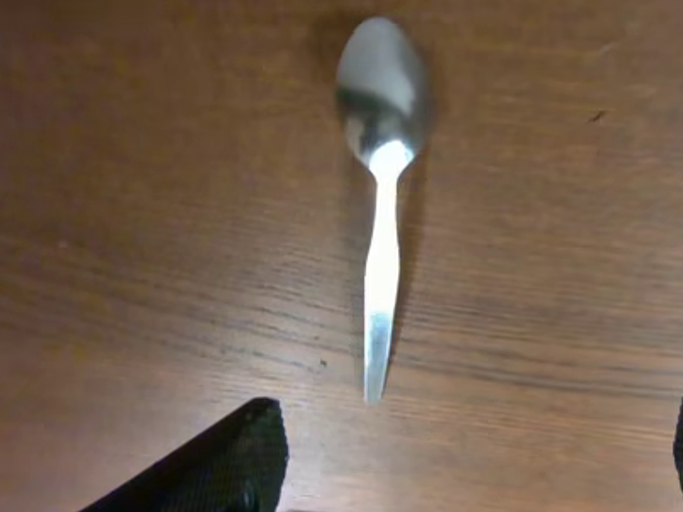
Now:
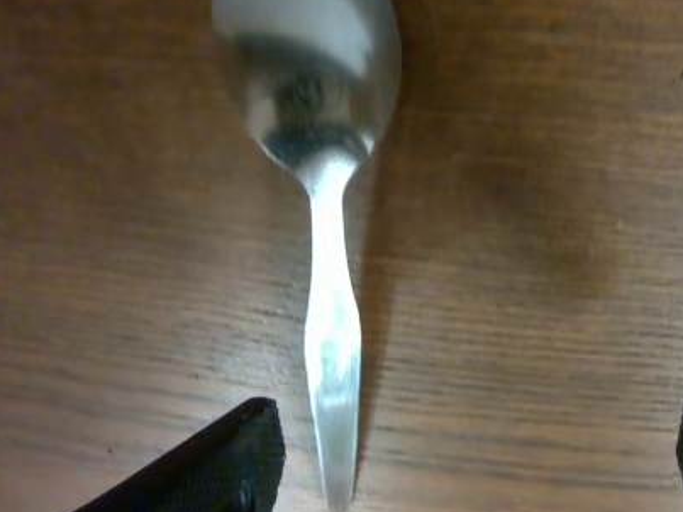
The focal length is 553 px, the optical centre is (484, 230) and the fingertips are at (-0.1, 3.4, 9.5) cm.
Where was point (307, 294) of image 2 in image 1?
[368, 245]
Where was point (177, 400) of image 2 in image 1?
[272, 316]
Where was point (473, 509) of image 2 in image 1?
[462, 402]
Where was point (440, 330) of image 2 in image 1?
[445, 272]
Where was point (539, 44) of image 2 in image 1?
[510, 103]
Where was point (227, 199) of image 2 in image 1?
[321, 185]
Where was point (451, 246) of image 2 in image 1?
[454, 218]
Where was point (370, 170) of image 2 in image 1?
[411, 169]
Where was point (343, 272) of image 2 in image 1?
[393, 230]
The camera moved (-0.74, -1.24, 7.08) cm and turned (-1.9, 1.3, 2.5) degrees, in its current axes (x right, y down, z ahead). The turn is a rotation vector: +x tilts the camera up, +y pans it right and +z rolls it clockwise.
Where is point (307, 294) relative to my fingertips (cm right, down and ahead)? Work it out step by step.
Same point in image 1: (368, 245)
Lens distortion: small
Corrected for the turn = (368, 245) rotated by (1.9, -1.3, -2.5) degrees = (355, 232)
Parallax in y = 232 - 294 = -62 px
Pixels from centre = 232 - 230 = 2 px
Depth = (focal length * move down - pixels from centre * move ahead) / parallax = (553 * (-1.24) - 2 * 7.08) / (-62) = (-685.72 - 14.16) / (-62) = -699.88 / (-62) = 11.3 cm
Right of the camera = (x - centre x) * depth / focal length = (307 - 484) * 11.3 / 553 = -3.6 cm
Down from the camera = (y - centre y) * depth / focal length = (294 - 230) * 11.3 / 553 = 1.3 cm
From the fingertips = (right, down, depth) - fingertips = (-3.6, 1.3, 11.3) - (-0.1, 3.4, 9.5) = (-3.5, -2.1, 1.8) cm
Would the fingertips close on that exact spot? no
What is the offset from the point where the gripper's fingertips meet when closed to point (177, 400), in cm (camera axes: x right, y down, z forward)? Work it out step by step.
Same point in image 1: (272, 316)
Lens distortion: small
Corrected for the turn = (272, 316) rotated by (1.9, -1.3, -2.5) degrees = (262, 307)
Parallax in y = 307 - 400 = -93 px
Pixels from centre = 307 - 230 = 77 px
Depth = (focal length * move down - pixels from centre * move ahead) / parallax = (553 * (-1.24) - 77 * 7.08) / (-93) = (-685.72 - 545.16) / (-93) = -1230.88 / (-93) = 13.2 cm
Right of the camera = (x - centre x) * depth / focal length = (177 - 484) * 13.2 / 553 = -7.3 cm
Down from the camera = (y - centre y) * depth / focal length = (400 - 230) * 13.2 / 553 = 4.1 cm
From the fingertips = (right, down, depth) - fingertips = (-7.3, 4.1, 13.2) - (-0.1, 3.4, 9.5) = (-7.2, 0.7, 3.7) cm
Would the fingertips close on that exact spot? no
